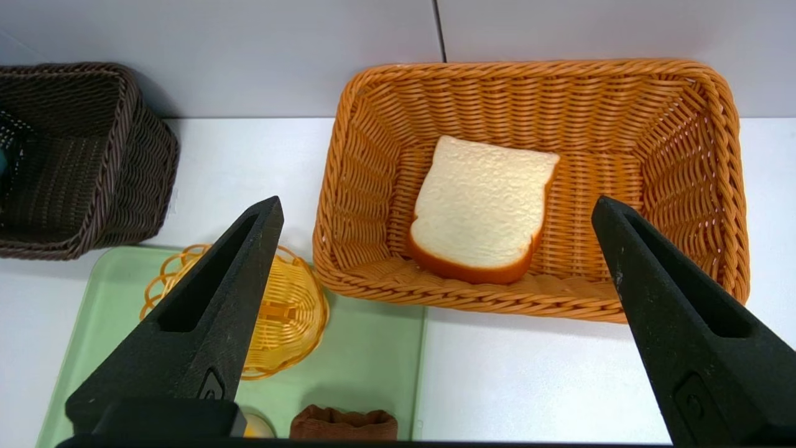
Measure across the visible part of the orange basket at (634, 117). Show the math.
True span ≈ 29.7 cm
Edge pixels: (320, 196), (742, 188)
Span in pixels = √((742 - 320)² + (196 - 188)²) = 422 px
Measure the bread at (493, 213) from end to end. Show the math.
True span ≈ 10.1 cm
Edge pixels: (418, 196), (542, 225)
Span in pixels = √((542 - 418)² + (225 - 196)²) = 127 px
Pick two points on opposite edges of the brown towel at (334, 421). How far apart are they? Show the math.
True span ≈ 8.7 cm
Edge pixels: (292, 421), (397, 423)
Span in pixels = √((397 - 292)² + (423 - 421)²) = 105 px
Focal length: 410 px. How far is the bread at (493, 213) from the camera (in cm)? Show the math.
Depth = focal length · true span / span in pixels = 410 · 10.1 / 127 = 32.6 cm
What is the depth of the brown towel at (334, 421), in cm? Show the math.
Depth = focal length · true span / span in pixels = 410 · 8.7 / 105 = 34.0 cm
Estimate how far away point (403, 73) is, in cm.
34.1
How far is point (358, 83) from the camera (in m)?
0.348
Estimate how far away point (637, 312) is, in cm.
9.2
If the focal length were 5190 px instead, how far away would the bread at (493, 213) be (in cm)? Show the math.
Depth = focal length · true span / span in pixels = 5190 · 10.1 / 127 = 412.7 cm
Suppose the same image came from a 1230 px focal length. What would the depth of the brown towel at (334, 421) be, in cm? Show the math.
Depth = focal length · true span / span in pixels = 1230 · 8.7 / 105 = 101.9 cm
